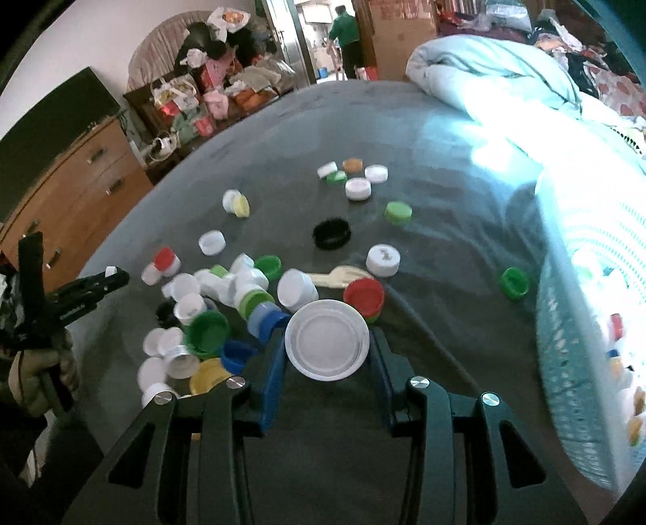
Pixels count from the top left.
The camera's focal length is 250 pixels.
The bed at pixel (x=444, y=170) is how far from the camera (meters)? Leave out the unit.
0.324
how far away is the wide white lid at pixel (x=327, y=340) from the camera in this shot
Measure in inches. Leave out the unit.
4.3
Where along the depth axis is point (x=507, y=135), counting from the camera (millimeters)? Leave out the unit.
368
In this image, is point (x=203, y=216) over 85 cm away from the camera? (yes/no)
no
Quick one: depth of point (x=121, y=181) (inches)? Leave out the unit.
31.8
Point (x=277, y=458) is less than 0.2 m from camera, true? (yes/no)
yes
